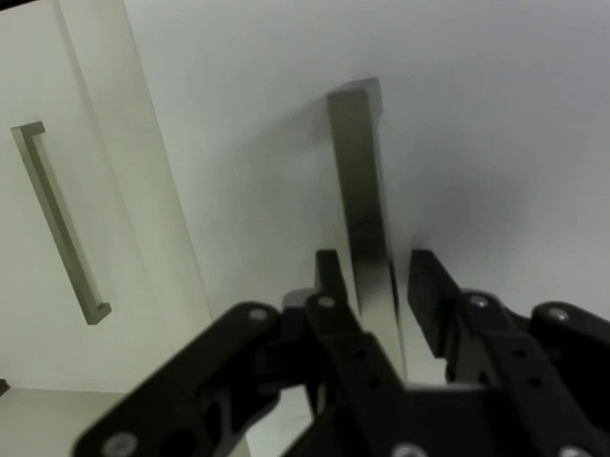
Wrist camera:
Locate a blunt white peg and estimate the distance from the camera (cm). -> There isn't a blunt white peg in this view.
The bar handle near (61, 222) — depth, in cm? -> Around 52.0 centimetres.
